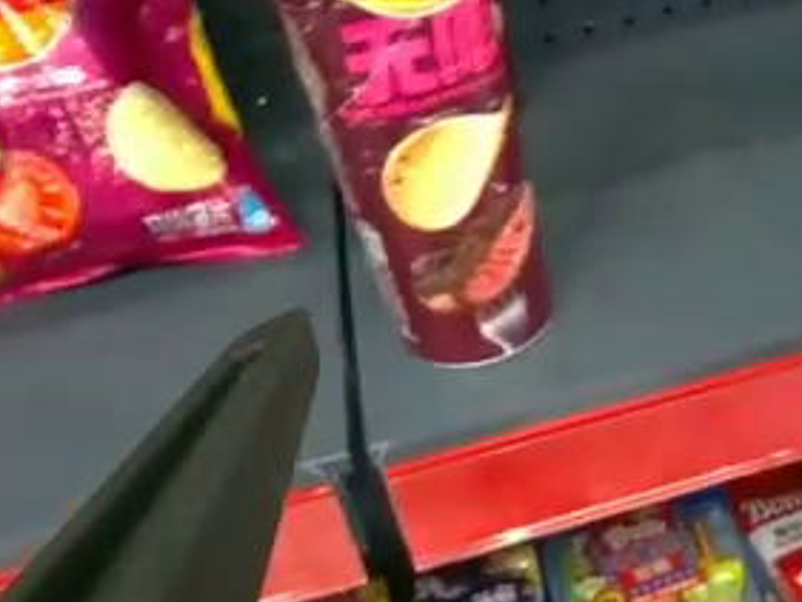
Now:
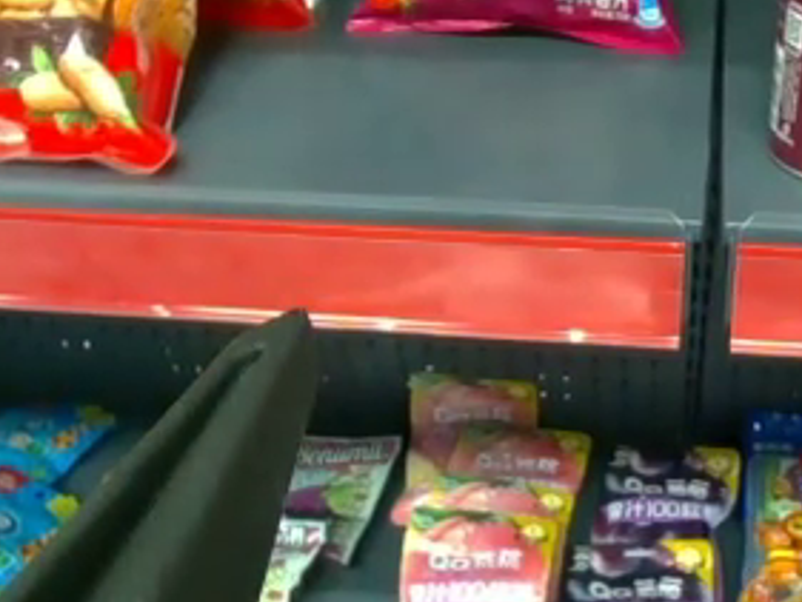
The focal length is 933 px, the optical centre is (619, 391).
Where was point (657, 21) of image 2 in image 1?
[268, 222]
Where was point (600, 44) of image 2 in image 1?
[219, 259]
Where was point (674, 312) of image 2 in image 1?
[352, 546]
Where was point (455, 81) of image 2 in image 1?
[70, 351]
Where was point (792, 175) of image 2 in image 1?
[429, 365]
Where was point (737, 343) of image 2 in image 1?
[420, 560]
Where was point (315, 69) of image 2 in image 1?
out of view
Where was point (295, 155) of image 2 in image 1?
out of view
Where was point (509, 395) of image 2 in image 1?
hidden
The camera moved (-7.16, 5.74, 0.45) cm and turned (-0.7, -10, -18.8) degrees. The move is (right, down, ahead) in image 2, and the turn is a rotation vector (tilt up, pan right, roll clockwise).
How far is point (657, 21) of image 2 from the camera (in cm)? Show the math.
In image 1: (268, 222)
Lens distortion: small
Corrected for the turn = (268, 222) rotated by (0.7, 10, 18.8) degrees = (511, 144)
Disparity in x = 511 - 657 = -146 px
Pixels from centre = 511 - 619 = -108 px
Depth = (focal length · move right - pixels from centre · move ahead) / disparity = (933 · (-7.16) - (-108) · 0.45) / (-146) = (-6680.28 - (-48.6)) / (-146) = -6631.68 / (-146) = 45.4 cm
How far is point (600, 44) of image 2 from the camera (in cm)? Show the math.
In image 1: (219, 259)
Lens distortion: small
Corrected for the turn = (219, 259) rotated by (0.7, 10, 18.8) degrees = (458, 164)
Disparity in x = 458 - 600 = -142 px
Pixels from centre = 458 - 619 = -161 px
Depth = (focal length · move right - pixels from centre · move ahead) / disparity = (933 · (-7.16) - (-161) · 0.45) / (-142) = (-6680.28 - (-72.45)) / (-142) = -6607.83 / (-142) = 46.5 cm
